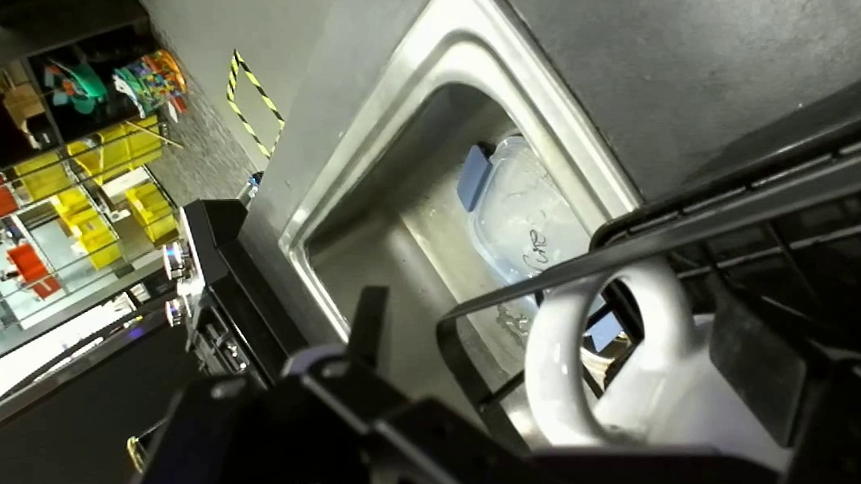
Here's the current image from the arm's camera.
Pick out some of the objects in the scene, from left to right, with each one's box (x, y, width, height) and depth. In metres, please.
red storage bin: [6, 244, 54, 55]; 4.976 m
yellow storage bin: [14, 151, 58, 51]; 4.016 m
yellow storage bin: [51, 187, 39, 33]; 4.884 m
green plastic object: [56, 64, 51, 35]; 3.418 m
yellow storage bin: [64, 208, 58, 61]; 4.994 m
yellow storage bin: [68, 115, 94, 68]; 4.255 m
yellow storage bin: [125, 183, 52, 60]; 5.132 m
clear plastic container: [471, 136, 119, 148]; 0.567 m

